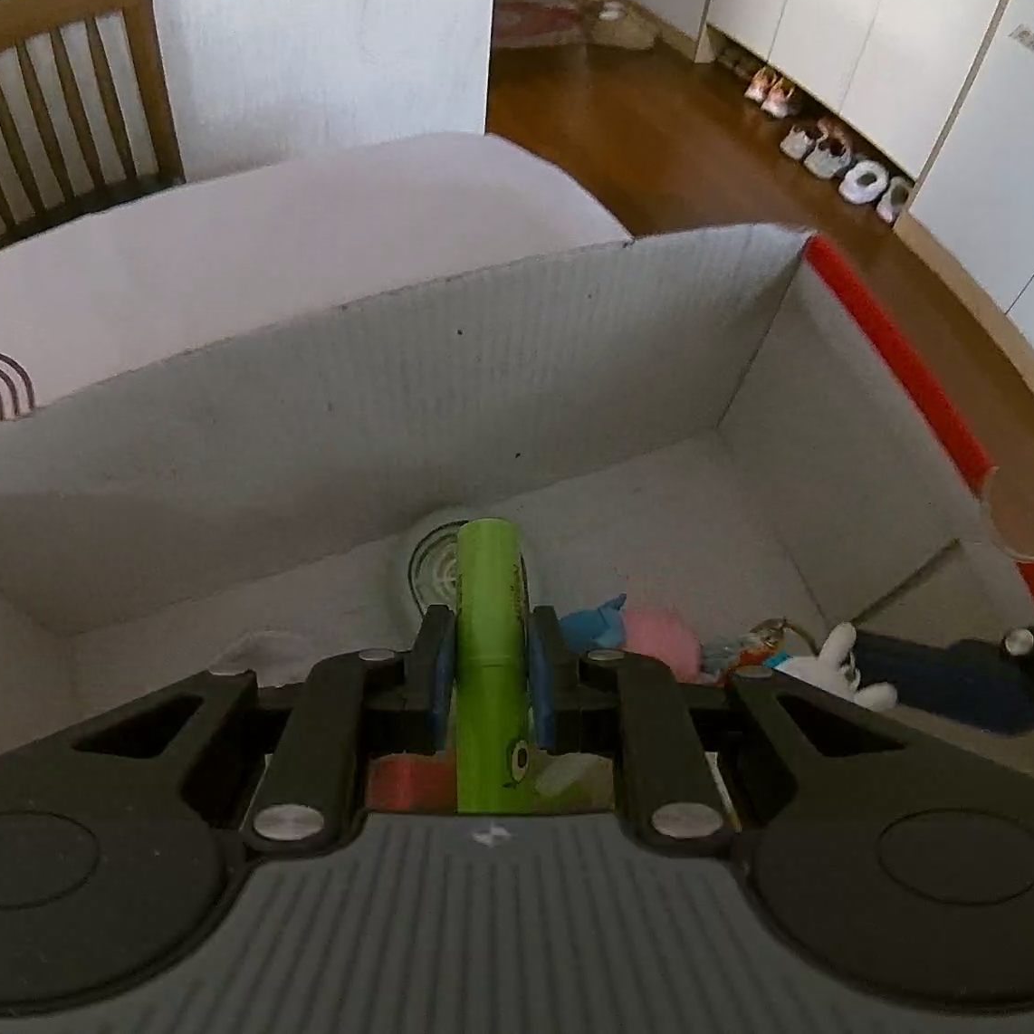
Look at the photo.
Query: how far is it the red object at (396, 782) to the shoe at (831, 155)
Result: Around 2088 mm
